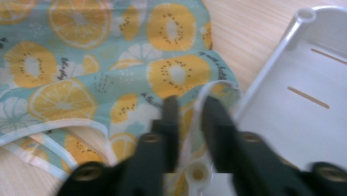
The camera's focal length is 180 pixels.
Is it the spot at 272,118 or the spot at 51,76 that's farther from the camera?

spot at 51,76

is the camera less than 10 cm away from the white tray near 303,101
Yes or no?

No

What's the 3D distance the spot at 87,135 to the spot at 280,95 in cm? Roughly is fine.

18

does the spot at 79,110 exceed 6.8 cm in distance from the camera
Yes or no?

Yes

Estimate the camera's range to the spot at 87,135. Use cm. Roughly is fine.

16

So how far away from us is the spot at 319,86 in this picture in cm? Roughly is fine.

16

